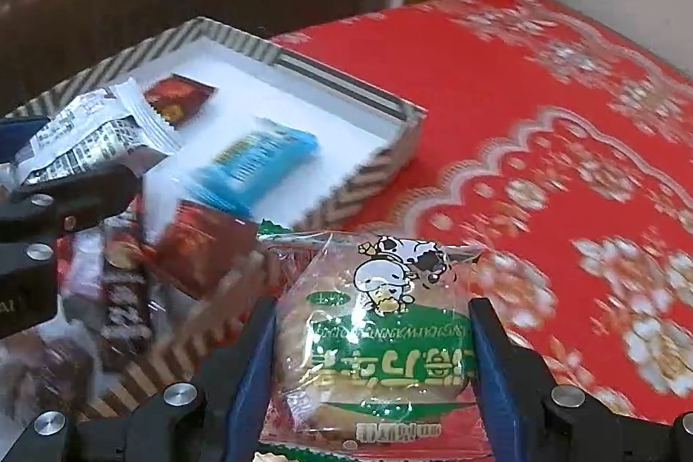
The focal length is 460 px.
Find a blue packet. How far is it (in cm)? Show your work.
Position in the image: (259, 160)
Endpoints: (230, 145), (273, 187)
Span in the image = √((273 − 230)² + (187 − 145)²) = 60 px
True span ≈ 3.4 cm
Distance from the camera = focal length × true span ÷ span in the image = 460 × 3.4 ÷ 60 = 26.1 cm
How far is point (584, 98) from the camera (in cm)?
40.9
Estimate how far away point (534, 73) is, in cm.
43.1
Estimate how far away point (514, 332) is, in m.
0.221
